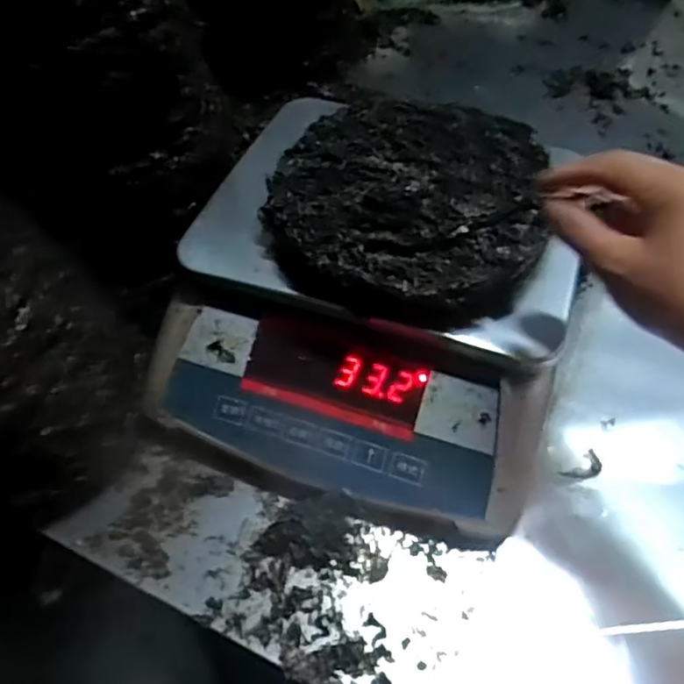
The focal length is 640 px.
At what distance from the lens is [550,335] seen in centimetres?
43.7

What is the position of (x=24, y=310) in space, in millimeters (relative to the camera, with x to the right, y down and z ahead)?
(-199, -20, 401)

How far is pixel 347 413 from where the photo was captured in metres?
0.47

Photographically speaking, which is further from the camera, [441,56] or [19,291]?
[441,56]

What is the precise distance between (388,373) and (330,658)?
0.19 m

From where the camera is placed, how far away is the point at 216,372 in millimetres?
490

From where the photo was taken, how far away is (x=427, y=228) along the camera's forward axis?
1.411 feet

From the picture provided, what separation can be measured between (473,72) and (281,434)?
21.99 inches

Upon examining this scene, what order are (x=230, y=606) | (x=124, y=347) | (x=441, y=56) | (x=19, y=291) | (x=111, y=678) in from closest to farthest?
(x=19, y=291) < (x=230, y=606) < (x=124, y=347) < (x=441, y=56) < (x=111, y=678)

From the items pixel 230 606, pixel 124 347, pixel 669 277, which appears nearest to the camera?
pixel 669 277

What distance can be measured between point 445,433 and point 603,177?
0.20m

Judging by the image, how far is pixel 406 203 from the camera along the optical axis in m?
0.44

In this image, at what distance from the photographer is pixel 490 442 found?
43.8cm

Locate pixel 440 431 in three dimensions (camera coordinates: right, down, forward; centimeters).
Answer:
(6.9, 6.2, 44.7)

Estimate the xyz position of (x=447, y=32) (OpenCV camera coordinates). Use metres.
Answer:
(0.139, -0.408, 0.844)

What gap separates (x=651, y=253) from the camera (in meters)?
0.30

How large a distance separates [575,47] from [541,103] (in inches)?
4.73

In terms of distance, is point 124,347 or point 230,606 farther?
point 124,347

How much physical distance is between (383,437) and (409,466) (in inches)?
1.08

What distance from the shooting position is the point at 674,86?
74.1 centimetres

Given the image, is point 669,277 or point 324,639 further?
point 324,639

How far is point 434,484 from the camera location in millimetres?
448

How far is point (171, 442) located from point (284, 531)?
127 mm
